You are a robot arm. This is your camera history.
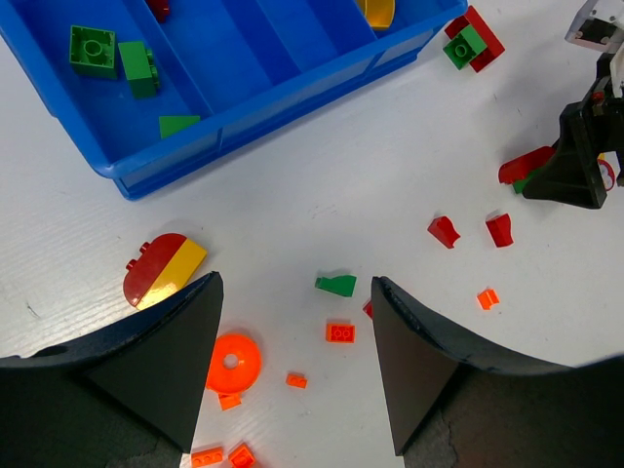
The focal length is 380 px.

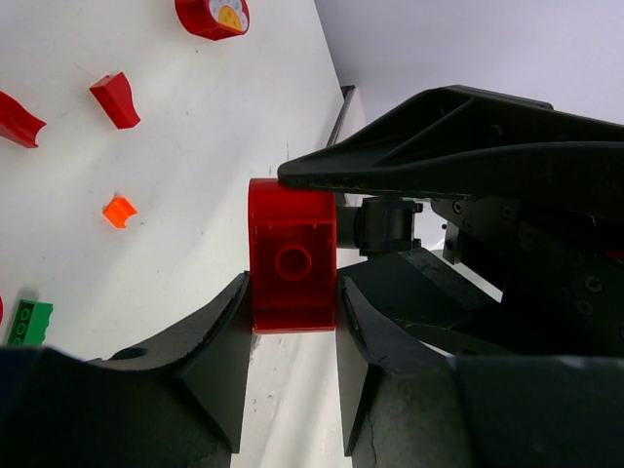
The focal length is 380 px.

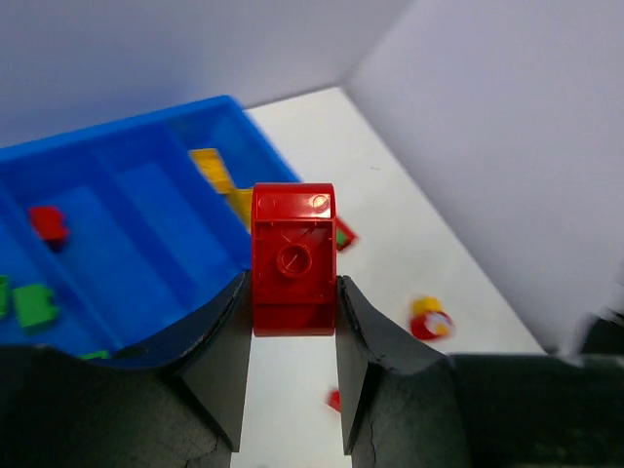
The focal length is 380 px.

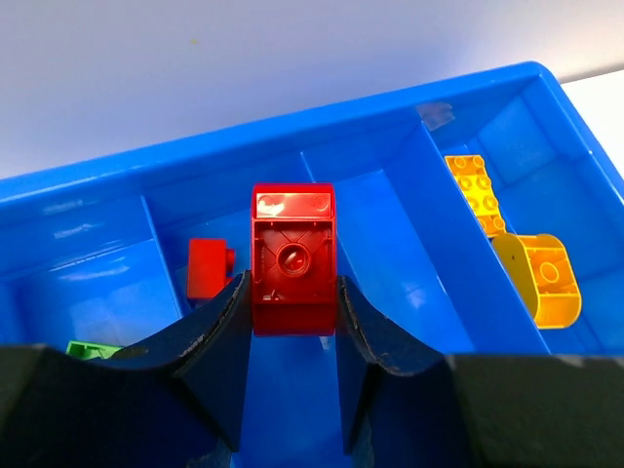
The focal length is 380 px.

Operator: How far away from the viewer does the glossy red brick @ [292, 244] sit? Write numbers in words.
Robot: Thirteen centimetres
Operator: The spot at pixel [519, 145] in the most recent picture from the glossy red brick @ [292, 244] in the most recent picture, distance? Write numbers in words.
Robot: Twenty-one centimetres
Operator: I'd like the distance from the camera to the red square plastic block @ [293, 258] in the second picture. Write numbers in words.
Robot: Fourteen centimetres
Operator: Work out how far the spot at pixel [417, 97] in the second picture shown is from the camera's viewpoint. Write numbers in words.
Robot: Sixteen centimetres
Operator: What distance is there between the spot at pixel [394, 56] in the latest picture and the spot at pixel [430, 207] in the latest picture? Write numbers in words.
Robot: Ten centimetres
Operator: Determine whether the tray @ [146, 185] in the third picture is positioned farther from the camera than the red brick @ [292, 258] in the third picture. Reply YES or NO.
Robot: YES
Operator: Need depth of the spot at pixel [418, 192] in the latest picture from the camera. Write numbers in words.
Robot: Twenty-five centimetres
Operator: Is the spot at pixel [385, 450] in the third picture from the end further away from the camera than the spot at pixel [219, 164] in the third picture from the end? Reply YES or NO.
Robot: NO
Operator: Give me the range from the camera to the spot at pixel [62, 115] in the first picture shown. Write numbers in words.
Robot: Twenty-three centimetres
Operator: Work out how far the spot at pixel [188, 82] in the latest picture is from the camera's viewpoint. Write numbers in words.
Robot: Nineteen centimetres
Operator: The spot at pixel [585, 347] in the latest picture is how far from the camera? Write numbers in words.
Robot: Twenty-six centimetres
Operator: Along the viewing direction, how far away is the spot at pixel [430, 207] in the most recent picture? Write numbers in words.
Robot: Twenty-five centimetres
